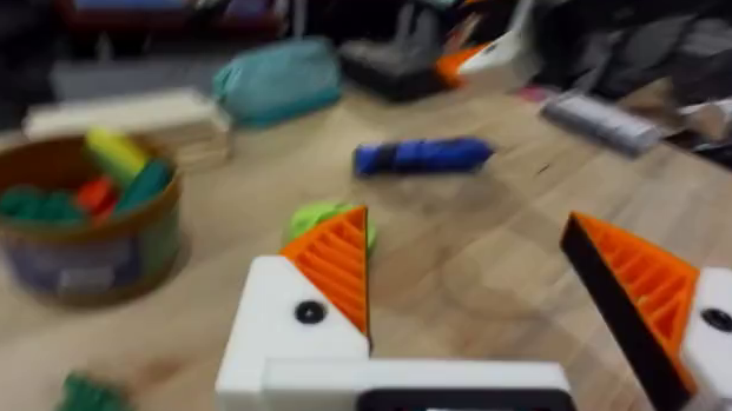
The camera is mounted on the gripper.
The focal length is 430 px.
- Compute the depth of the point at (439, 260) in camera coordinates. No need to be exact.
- 0.43 m.
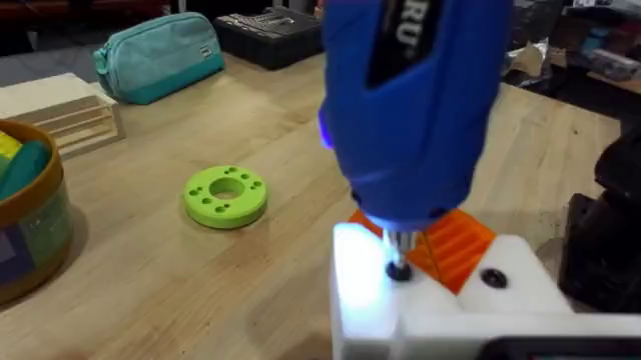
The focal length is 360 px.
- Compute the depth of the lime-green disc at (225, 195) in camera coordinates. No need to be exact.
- 0.41 m.
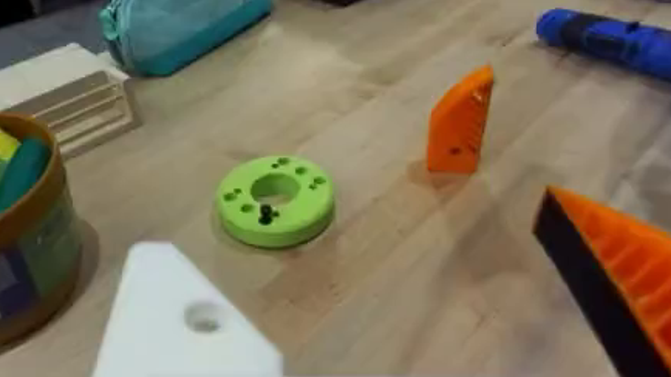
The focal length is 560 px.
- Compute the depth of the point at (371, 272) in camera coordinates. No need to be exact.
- 0.39 m.
